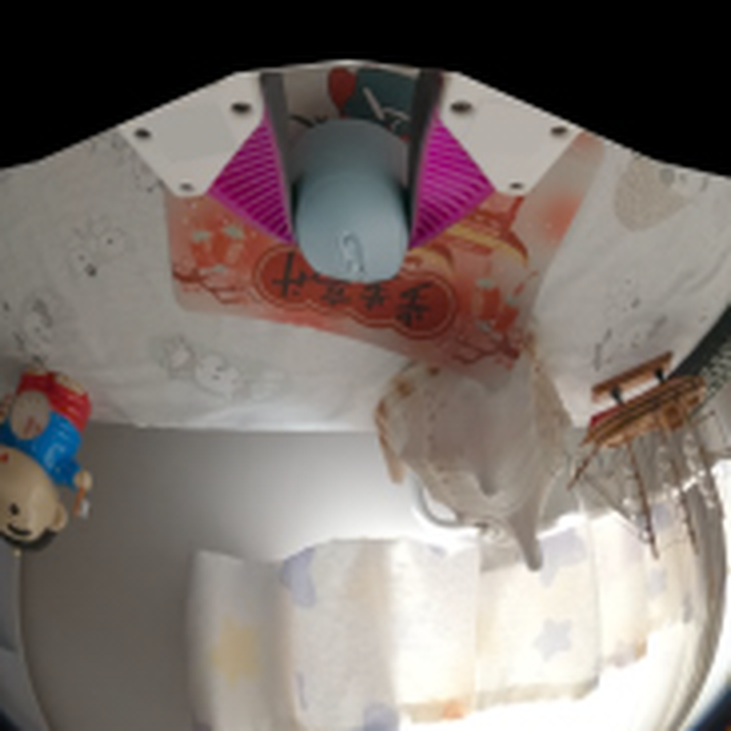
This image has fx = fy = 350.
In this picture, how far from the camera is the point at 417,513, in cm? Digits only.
53.4
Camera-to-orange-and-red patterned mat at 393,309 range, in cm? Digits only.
25.5
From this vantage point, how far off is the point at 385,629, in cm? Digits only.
35.2
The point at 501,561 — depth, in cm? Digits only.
50.0
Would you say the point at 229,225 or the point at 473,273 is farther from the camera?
point at 473,273
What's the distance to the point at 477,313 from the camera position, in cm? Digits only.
24.5
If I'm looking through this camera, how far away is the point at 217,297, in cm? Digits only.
24.3
